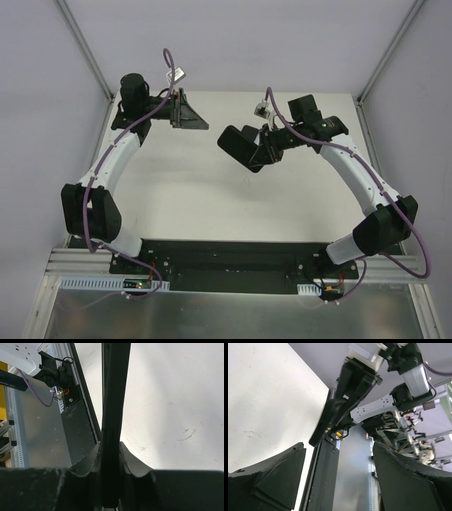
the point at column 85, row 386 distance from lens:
50.9 centimetres.
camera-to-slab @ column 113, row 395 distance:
8.3 centimetres.
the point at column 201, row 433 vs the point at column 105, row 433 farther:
The point at column 201, row 433.
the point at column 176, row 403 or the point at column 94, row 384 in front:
The point at column 176, row 403.
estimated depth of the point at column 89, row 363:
50.3 centimetres.
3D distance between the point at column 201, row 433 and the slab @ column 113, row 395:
30.4 centimetres.
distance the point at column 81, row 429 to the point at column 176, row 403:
32.1 centimetres.
